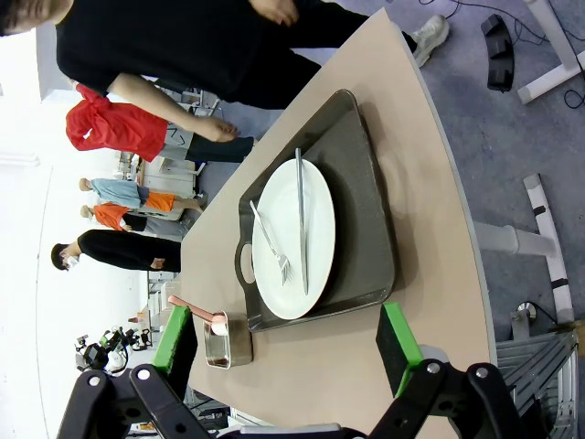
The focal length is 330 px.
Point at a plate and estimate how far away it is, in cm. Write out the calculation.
Position in the image: (287, 301)
Opposite edges: (293, 159), (293, 318)
Size in the image = 318 - 159 = 159 px
Real size: about 25.2 cm
Distance = focal length * real size / size in the image = 330 * 25.2 / 159 = 52.3 cm
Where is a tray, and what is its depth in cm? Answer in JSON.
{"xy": [332, 141], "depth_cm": 47.3}
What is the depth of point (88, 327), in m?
3.078
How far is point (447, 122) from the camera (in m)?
1.188
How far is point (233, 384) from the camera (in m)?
0.738
